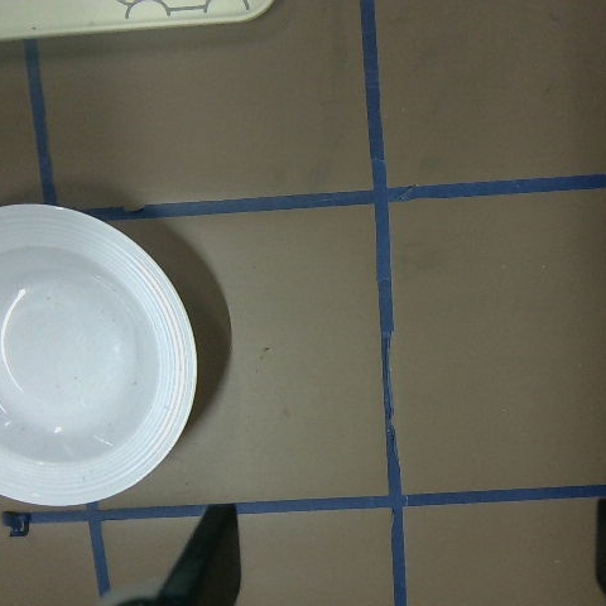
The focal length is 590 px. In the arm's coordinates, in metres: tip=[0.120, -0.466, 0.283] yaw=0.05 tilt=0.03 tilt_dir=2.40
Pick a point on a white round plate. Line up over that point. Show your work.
White round plate: pixel (65, 354)
Where the gripper would land: (395, 344)
Error right in the picture ≈ -0.253 m
Error up in the picture ≈ -0.001 m
Picture right, in the arm's axes = (cos(yaw), sin(yaw)) = (cos(0.05), sin(0.05)) = (0.999, 0.050)
Picture up, in the arm's axes = (-sin(yaw), cos(yaw)) = (-0.050, 0.999)
Move = error right * picture right + error up * picture up = -0.253 * (0.999, 0.050) + (-0.001) * (-0.050, 0.999) = (-0.253, -0.014) m
Target = tip + move = (0.120, -0.466) + (-0.253, -0.014) = (-0.133, -0.480) m
Length of the move = sqrt((-0.253)^2 + (-0.014)^2) = 0.253 m
Lined up before the move (within 0.02 m)? 0.253 >= 0.02, so no
